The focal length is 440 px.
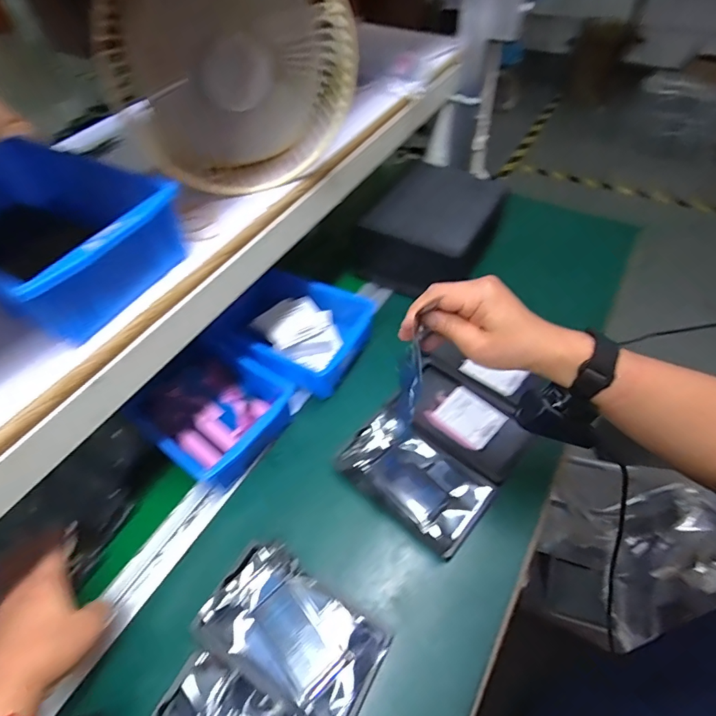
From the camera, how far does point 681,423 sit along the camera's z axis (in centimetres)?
34.8

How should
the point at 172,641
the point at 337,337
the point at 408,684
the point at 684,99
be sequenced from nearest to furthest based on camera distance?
the point at 408,684, the point at 172,641, the point at 337,337, the point at 684,99

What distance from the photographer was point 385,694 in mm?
363

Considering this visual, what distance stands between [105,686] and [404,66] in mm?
729

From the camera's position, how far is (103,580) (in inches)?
16.59

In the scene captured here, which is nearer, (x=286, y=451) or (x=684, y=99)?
(x=286, y=451)

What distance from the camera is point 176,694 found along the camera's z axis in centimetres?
36.7

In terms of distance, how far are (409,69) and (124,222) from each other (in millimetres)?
437

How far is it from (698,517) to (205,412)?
2.405 ft

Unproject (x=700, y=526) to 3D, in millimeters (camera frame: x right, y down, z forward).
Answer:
(517, 255, 657)

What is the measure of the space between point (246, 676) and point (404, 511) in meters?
0.199

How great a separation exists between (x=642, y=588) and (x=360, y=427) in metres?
0.536

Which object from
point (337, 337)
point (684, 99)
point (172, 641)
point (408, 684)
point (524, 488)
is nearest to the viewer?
point (408, 684)

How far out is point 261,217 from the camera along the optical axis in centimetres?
41.3

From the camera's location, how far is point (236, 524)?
18.50 inches

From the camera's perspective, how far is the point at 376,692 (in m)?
0.363

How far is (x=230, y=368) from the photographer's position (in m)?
0.532

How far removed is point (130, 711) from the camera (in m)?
0.363

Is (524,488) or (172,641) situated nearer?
(172,641)

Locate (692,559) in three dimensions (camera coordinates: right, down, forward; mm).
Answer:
(489, 294, 635)

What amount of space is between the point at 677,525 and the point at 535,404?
1.665ft

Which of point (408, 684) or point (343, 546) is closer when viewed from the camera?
point (408, 684)

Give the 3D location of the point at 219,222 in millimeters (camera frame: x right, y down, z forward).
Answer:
(-126, -123, 395)
